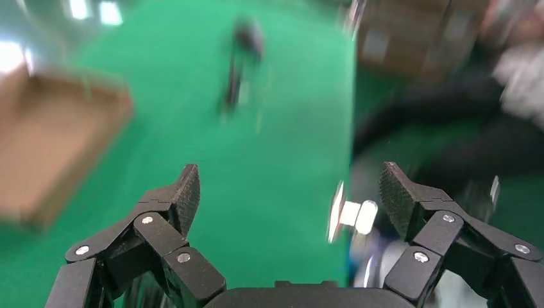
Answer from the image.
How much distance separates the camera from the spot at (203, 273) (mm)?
81
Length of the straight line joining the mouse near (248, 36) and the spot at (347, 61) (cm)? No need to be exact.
18
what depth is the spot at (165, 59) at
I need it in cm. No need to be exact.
46
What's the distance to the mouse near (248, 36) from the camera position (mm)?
492
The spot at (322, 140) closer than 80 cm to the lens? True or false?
True.
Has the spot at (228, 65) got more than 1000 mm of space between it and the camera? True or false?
False.
